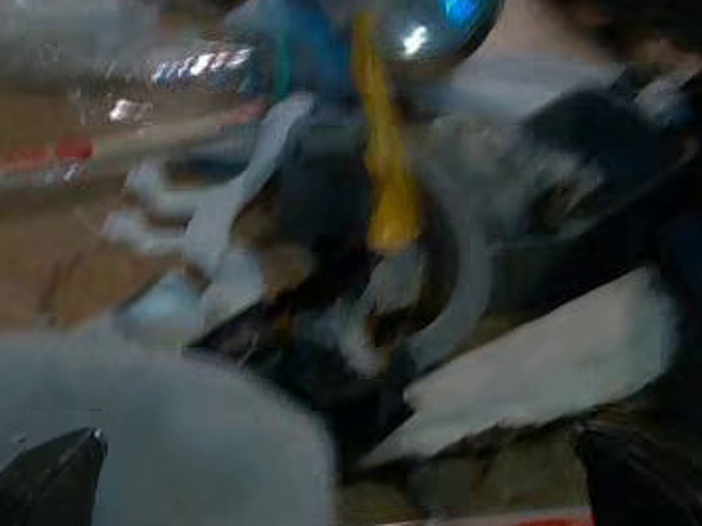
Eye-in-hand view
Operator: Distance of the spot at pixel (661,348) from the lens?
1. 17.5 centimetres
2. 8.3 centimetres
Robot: 1
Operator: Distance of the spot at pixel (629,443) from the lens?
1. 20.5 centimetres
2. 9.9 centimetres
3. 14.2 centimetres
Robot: 2
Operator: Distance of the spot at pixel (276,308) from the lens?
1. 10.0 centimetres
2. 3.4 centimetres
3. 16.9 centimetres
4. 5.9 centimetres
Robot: 3
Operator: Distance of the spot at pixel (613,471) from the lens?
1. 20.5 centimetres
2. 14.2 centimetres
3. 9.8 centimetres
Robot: 3
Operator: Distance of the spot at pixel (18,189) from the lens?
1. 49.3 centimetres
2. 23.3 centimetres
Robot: 2
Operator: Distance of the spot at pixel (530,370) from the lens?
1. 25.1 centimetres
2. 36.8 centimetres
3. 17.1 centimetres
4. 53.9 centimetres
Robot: 3
